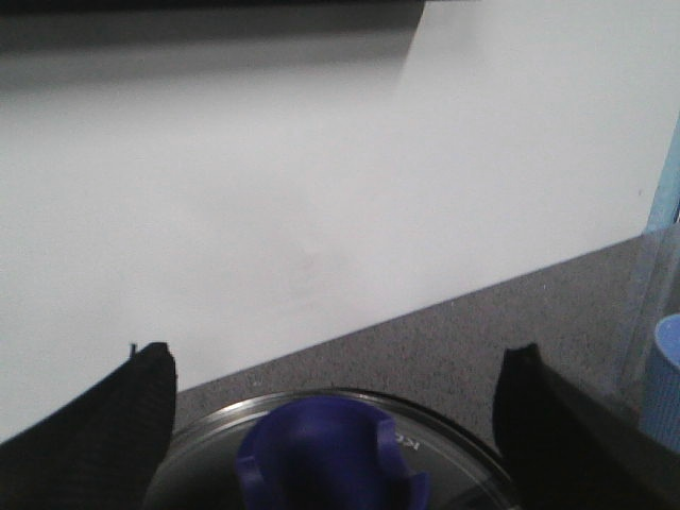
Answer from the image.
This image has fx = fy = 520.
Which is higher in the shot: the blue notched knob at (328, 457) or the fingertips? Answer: The fingertips.
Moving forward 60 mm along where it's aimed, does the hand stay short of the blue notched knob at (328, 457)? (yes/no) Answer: No.
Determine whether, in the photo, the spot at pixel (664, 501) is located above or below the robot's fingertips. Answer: Below.
